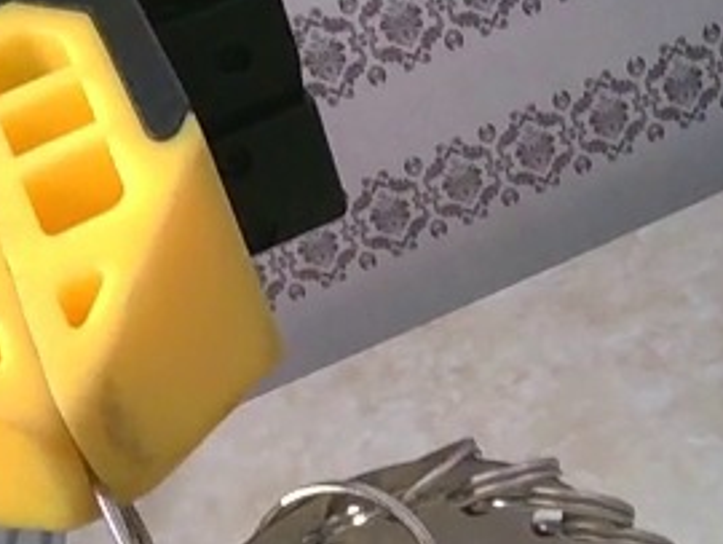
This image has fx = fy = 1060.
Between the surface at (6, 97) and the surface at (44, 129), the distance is 0.2 inches.
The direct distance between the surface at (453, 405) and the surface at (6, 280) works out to 23.9 inches.
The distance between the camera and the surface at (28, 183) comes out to 4.5 inches.
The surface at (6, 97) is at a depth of 4.8 inches.
